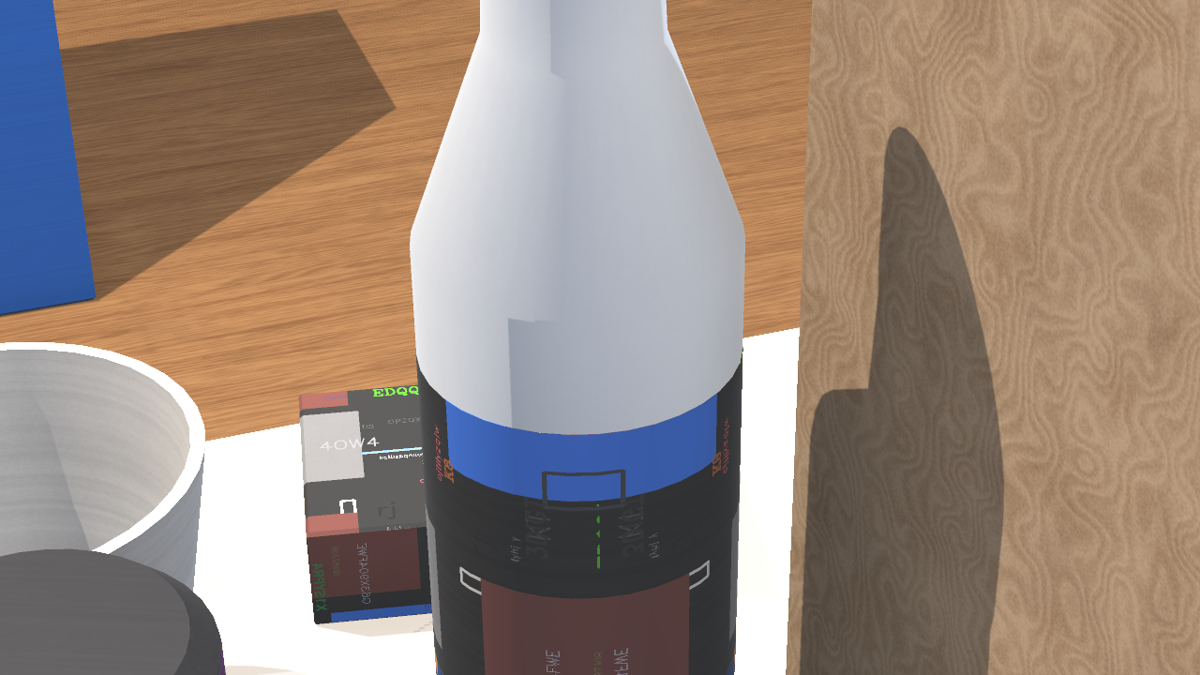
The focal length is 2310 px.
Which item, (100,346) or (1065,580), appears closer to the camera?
(1065,580)

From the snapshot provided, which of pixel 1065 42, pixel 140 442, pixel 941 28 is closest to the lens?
pixel 1065 42

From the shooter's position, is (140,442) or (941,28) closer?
(941,28)

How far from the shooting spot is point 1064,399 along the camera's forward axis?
1.204 feet

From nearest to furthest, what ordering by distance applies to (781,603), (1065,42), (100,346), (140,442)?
(1065,42), (140,442), (781,603), (100,346)

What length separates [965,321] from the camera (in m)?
0.390

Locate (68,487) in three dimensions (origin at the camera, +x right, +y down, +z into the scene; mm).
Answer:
(-116, 33, 506)

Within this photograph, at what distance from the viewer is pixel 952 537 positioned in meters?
0.412

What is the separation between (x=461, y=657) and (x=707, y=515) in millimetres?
57

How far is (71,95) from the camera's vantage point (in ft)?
7.218

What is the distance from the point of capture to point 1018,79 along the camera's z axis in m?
0.358

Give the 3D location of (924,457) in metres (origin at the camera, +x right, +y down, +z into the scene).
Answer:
(0.058, 0.021, 0.415)

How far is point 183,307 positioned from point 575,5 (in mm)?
1525

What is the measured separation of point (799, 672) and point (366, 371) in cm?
130.7

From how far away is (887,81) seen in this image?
396mm

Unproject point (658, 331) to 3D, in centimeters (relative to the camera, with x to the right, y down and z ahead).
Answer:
(1.0, -0.1, 39.3)

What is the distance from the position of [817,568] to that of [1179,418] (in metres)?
0.140

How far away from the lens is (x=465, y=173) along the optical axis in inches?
15.43

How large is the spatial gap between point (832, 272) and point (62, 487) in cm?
18.3

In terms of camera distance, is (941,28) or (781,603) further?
(781,603)

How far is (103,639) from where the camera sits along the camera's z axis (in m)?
0.324

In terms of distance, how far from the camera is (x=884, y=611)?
0.444 meters

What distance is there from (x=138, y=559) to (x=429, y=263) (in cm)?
9.0
